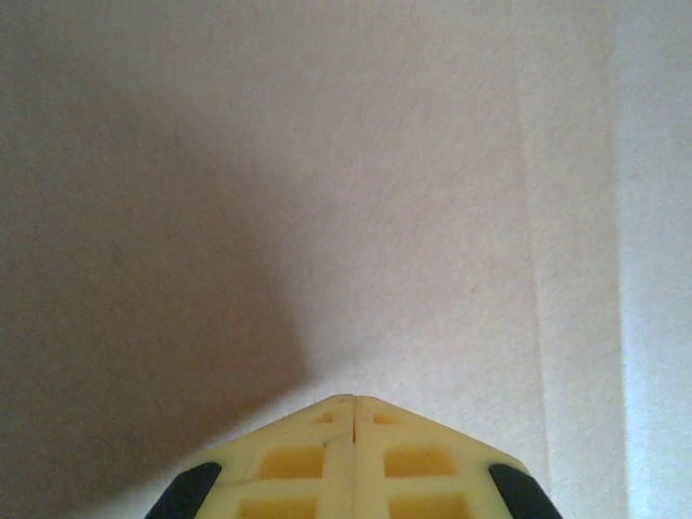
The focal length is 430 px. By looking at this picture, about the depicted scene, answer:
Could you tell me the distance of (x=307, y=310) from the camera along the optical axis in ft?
0.35

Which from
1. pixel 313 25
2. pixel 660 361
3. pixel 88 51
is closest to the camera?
pixel 88 51

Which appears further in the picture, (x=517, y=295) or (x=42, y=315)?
(x=517, y=295)

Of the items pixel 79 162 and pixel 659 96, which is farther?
pixel 659 96

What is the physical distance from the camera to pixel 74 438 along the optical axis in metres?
0.08

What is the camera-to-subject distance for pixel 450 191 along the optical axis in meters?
0.12

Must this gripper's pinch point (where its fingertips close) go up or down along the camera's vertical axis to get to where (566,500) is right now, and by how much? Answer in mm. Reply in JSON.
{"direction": "down", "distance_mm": 62}

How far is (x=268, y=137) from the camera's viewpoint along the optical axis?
0.10m

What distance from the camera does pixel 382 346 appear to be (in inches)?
4.65

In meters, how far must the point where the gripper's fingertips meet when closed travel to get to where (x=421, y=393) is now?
0.04

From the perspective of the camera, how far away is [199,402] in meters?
0.10

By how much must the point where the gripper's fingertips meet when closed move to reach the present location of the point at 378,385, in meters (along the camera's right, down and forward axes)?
(0.008, 0.000, 0.025)

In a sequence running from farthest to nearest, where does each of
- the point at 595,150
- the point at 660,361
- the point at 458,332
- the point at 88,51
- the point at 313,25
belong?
the point at 660,361
the point at 595,150
the point at 458,332
the point at 313,25
the point at 88,51

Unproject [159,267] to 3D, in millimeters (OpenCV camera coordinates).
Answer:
(-38, 1, 88)

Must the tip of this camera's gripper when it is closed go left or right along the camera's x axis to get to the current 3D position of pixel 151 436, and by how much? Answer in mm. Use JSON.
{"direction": "left", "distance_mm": 42}

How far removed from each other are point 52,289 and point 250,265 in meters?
0.04

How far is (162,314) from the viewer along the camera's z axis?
0.293 ft

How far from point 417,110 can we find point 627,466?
0.19 meters

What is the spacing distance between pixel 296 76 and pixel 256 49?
0.01 meters

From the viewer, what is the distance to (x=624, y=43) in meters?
0.16

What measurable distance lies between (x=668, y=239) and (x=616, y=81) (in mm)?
79

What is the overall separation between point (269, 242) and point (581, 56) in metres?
0.13

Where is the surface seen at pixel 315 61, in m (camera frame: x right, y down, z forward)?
(-0.007, -0.047, 0.101)

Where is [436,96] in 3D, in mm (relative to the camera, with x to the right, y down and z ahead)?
(26, -46, 119)

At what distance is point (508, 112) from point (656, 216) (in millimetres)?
103

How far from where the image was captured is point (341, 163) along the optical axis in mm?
107

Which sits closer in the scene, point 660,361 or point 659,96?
point 659,96
